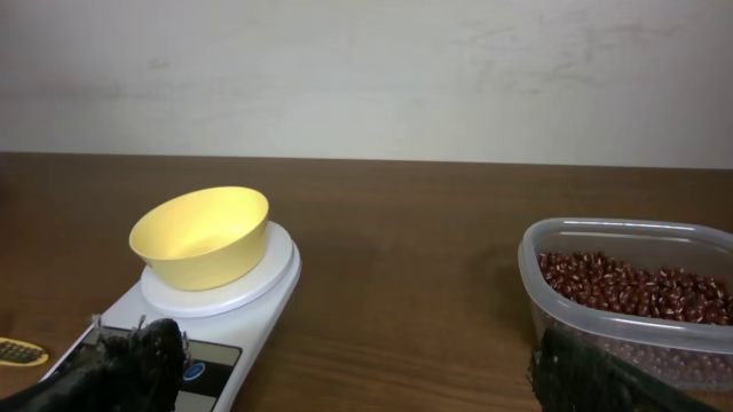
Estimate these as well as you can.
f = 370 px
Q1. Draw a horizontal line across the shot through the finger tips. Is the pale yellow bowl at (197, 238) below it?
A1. no

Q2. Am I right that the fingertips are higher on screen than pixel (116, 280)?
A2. no

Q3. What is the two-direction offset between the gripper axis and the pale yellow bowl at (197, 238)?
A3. 0.172 metres to the left, 0.118 metres down

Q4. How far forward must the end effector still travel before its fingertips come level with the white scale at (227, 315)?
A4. 0.173 metres

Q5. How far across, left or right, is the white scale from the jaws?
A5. 0.116 metres to the left

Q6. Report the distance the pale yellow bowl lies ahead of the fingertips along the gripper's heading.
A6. 0.260 metres

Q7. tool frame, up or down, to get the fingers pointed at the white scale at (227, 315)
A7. down

